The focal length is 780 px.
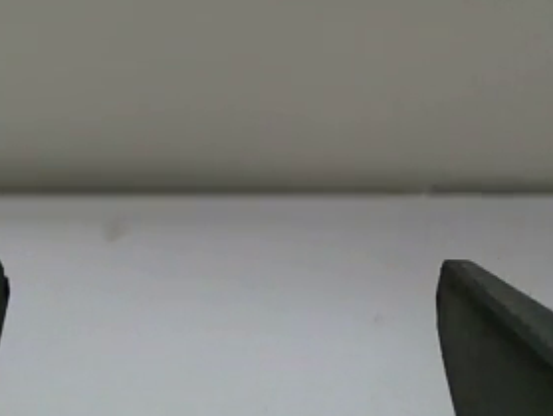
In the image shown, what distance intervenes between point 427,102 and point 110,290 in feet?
1.171

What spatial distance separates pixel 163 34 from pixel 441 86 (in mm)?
273

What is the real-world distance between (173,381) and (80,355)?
0.264ft

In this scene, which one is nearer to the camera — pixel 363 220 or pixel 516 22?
pixel 516 22

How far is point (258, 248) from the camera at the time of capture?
74.3 cm

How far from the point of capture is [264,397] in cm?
61.9

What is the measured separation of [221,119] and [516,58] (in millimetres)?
291

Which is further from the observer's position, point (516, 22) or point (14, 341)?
point (516, 22)

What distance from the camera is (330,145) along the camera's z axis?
2.631 feet

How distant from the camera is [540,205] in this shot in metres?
0.823

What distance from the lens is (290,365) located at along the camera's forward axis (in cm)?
64.4

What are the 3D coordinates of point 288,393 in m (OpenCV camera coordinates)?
(0.009, 0.147, 0.624)

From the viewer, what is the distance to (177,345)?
64.8 centimetres

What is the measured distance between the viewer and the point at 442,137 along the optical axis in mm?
806

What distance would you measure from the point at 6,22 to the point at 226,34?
0.650ft

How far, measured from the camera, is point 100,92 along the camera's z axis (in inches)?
29.09

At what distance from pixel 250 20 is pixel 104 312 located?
11.40 inches

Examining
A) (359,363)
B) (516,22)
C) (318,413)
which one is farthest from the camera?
(516,22)

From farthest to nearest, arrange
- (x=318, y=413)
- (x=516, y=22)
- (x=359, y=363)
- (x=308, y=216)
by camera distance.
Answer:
(x=308, y=216) > (x=516, y=22) > (x=359, y=363) > (x=318, y=413)

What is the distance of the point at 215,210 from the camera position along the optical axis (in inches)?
30.57

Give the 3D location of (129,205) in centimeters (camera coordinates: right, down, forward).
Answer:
(-14.6, -0.3, 77.1)

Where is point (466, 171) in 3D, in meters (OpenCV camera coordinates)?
(0.202, -0.039, 0.838)

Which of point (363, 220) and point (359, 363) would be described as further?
point (363, 220)
